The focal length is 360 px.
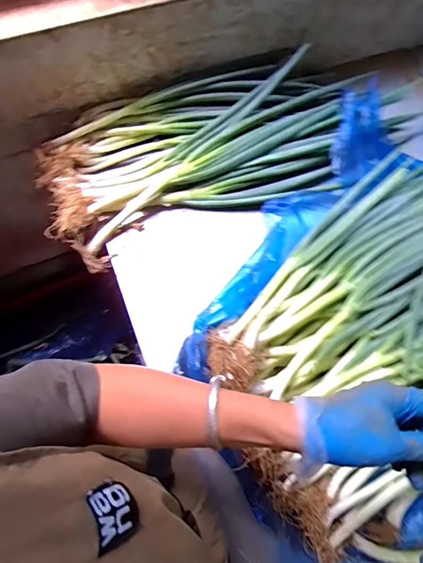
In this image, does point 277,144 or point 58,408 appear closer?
point 58,408

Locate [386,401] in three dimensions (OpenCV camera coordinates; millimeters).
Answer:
(138, 95, 282)

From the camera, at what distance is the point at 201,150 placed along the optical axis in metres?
0.686

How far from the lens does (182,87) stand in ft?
2.316

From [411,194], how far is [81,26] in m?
0.629

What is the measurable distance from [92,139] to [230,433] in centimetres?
61.5

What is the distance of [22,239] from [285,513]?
0.966m

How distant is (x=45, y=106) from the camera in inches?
26.07

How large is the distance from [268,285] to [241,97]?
0.402 m

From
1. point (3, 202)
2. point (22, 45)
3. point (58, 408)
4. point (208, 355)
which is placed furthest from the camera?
point (3, 202)

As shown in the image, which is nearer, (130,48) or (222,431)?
(222,431)

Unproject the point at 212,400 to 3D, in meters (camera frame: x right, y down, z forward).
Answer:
(0.001, 0.106, 0.318)

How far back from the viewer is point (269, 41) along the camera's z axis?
2.360 ft

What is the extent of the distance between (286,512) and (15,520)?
1.176 ft

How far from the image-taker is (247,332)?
1.631 feet

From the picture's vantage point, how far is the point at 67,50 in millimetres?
592

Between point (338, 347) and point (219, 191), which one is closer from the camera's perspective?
point (338, 347)

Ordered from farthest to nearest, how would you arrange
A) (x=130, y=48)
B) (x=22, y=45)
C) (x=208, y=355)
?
1. (x=130, y=48)
2. (x=22, y=45)
3. (x=208, y=355)

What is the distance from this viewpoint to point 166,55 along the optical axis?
66.8 cm

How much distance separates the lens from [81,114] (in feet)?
2.269

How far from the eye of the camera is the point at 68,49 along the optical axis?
59.2 centimetres

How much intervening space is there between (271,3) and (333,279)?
0.514 metres

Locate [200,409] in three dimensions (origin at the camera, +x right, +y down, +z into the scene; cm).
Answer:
(-1.0, 11.1, 30.7)
